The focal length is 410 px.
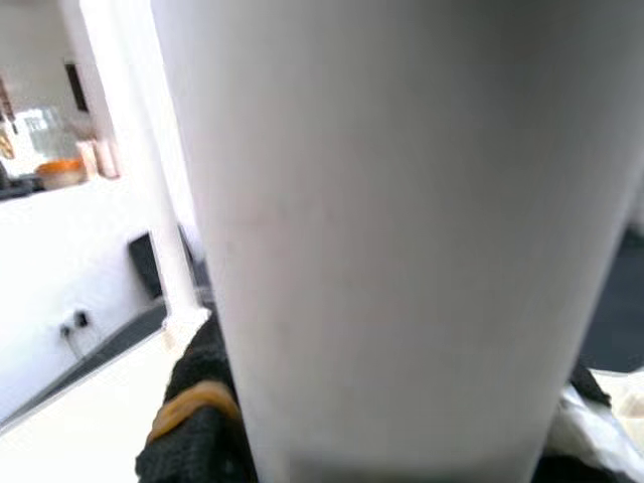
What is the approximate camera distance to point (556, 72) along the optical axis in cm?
4.9

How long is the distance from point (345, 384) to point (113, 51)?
16.56 inches

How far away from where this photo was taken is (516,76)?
0.159 ft

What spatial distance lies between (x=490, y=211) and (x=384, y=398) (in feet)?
0.10

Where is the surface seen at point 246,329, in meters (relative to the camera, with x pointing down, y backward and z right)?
(0.015, -0.065, -0.012)

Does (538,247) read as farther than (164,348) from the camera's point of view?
No

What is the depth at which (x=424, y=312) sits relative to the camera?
0.05 metres

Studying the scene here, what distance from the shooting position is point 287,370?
64 mm

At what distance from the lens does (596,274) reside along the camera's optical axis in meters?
0.06

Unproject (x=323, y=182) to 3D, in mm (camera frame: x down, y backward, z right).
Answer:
(-7, -52, 0)

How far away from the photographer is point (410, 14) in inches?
1.83

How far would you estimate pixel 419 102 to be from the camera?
49 mm

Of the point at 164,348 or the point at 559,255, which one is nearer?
the point at 559,255

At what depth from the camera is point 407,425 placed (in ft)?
0.21

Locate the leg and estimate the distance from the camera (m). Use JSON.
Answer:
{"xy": [403, 231], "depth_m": 0.052}

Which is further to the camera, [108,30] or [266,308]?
[108,30]

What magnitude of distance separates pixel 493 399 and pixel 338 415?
0.079 ft

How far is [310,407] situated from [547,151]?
51 millimetres
